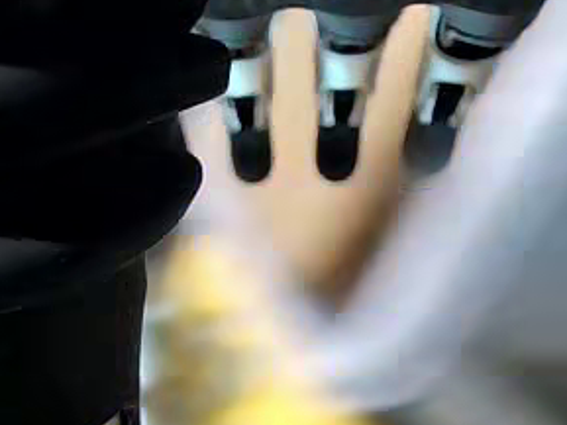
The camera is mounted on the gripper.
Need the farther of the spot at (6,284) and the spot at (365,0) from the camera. That's the spot at (365,0).
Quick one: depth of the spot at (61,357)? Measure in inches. Somewhere near 2.7 inches.
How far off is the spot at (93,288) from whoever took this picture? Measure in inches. Roughly 2.7 inches.
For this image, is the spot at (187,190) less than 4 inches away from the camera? yep
